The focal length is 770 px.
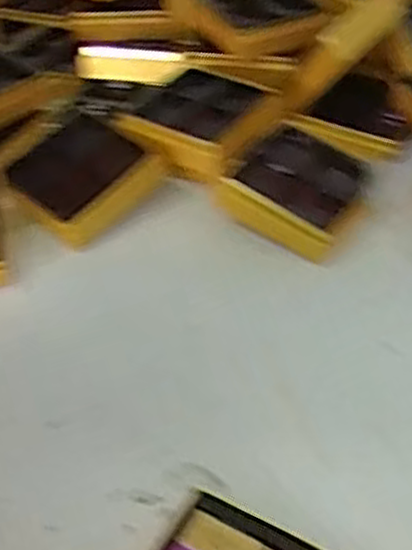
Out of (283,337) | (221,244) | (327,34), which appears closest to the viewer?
(283,337)

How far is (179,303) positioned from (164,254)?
0.169 ft

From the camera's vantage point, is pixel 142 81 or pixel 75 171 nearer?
pixel 75 171

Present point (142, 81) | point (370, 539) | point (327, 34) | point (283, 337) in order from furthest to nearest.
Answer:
point (142, 81) > point (327, 34) > point (283, 337) > point (370, 539)

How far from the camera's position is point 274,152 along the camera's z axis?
608 mm

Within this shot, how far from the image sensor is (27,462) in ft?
1.497

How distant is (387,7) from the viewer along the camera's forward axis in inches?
26.12

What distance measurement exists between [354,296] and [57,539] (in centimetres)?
24.8

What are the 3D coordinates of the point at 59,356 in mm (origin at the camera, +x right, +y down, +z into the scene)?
(-96, 53, 509)

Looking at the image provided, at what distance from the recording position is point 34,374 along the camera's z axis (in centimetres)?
49.9

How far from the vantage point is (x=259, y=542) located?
0.381 meters

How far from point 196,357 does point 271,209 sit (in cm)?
13.2

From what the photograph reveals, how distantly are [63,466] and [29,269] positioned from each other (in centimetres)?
17.0

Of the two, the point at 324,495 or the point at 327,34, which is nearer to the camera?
the point at 324,495

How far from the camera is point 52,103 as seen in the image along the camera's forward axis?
714mm

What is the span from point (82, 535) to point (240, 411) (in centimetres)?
11.8

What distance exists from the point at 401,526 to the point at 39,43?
648 millimetres

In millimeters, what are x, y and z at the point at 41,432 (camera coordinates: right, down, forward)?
(-99, 95, 472)

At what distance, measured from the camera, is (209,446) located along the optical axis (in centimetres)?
45.8

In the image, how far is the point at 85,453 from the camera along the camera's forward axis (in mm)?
460

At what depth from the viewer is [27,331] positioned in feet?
1.732

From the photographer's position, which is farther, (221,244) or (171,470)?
(221,244)

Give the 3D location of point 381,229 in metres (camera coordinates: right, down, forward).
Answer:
(0.127, -0.033, 0.555)
